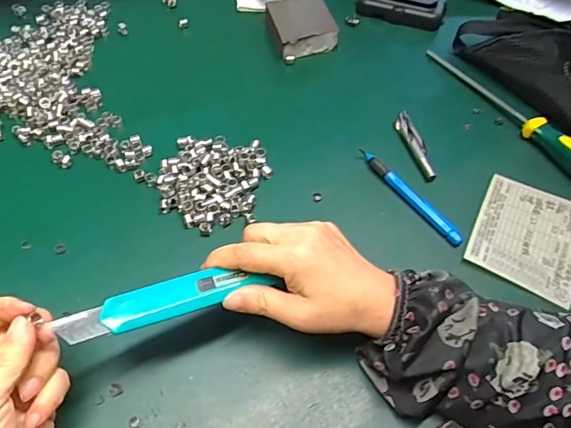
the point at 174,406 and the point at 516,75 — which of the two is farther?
the point at 516,75

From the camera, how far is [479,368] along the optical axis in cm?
29.8

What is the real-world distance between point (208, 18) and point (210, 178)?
10.65 inches

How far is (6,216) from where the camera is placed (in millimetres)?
404

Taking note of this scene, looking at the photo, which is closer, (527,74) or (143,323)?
(143,323)

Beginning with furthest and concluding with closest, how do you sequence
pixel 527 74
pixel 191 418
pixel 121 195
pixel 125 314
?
pixel 527 74, pixel 121 195, pixel 191 418, pixel 125 314

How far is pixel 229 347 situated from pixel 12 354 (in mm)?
144

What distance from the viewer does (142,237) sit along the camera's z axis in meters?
0.400

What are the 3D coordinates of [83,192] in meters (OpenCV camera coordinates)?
(-0.186, -0.019, 0.420)

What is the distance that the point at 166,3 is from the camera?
0.590 meters

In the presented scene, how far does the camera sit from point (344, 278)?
30.3 centimetres

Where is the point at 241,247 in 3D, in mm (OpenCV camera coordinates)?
(-30, 22, 310)

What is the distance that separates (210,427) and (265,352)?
0.064 meters

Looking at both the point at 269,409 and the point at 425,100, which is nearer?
the point at 269,409

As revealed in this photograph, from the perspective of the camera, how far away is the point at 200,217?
40.2 cm

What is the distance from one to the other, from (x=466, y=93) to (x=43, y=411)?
0.496 metres

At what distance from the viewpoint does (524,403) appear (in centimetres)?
29.6

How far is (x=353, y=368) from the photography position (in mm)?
343

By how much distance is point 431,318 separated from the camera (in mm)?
295

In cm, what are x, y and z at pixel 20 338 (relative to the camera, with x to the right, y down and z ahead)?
(-15.2, 7.2, 26.3)

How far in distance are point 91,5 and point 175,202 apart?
333 millimetres

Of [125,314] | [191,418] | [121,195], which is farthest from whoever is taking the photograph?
[121,195]

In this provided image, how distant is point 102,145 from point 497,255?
1.233 ft
